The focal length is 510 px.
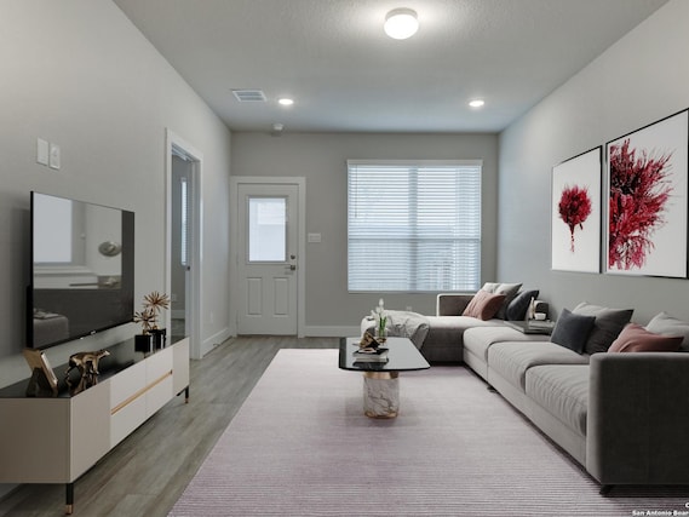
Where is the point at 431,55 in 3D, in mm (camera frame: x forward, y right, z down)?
(4260, 727, -1694)

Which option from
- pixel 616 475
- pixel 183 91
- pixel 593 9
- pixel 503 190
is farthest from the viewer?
pixel 503 190

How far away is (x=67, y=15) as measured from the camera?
2.84m

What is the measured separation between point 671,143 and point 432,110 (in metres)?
2.95

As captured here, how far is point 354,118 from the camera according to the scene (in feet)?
20.3

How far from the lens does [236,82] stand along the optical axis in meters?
4.96

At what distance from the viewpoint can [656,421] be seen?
2326 millimetres

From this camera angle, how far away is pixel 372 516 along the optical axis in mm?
2122

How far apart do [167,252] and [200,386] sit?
1185 millimetres

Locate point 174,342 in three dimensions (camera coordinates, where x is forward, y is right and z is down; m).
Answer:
(3.68, -1.21, 0.60)

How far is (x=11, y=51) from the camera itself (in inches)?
93.2

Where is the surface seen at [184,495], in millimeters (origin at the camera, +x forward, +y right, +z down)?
(2325, -723, 1074)

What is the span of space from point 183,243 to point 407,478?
6.03 meters

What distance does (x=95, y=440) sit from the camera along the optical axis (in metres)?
2.38

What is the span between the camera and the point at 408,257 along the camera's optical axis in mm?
7008

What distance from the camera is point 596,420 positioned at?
7.72 feet

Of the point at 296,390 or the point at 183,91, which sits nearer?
the point at 296,390

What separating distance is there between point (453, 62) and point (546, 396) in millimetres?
2913

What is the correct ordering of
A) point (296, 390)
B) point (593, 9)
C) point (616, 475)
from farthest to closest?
1. point (296, 390)
2. point (593, 9)
3. point (616, 475)

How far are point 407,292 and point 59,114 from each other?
5.00 m

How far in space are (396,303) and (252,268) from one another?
2017 millimetres

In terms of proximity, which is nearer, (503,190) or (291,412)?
(291,412)

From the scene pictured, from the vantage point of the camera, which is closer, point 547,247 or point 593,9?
point 593,9
